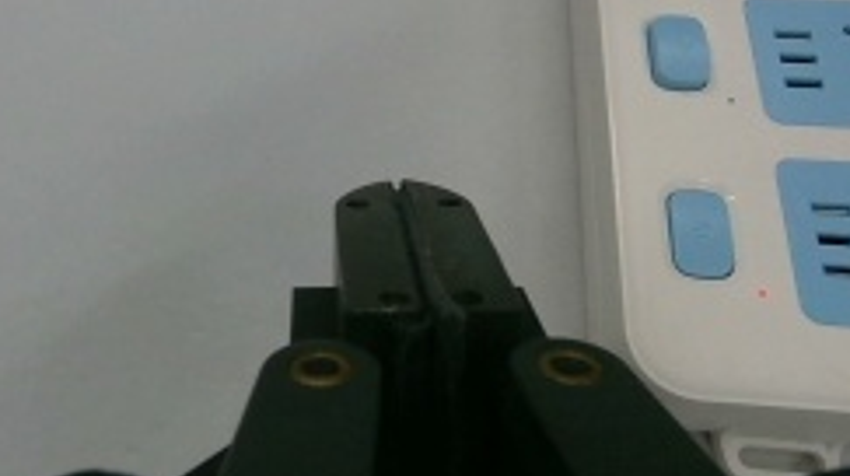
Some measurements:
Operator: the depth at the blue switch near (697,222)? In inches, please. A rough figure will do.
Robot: 6 inches
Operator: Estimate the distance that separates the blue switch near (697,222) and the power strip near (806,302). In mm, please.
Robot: 23 millimetres
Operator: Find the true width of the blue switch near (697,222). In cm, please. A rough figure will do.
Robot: 1 centimetre
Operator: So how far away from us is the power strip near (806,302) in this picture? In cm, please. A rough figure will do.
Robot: 14 centimetres
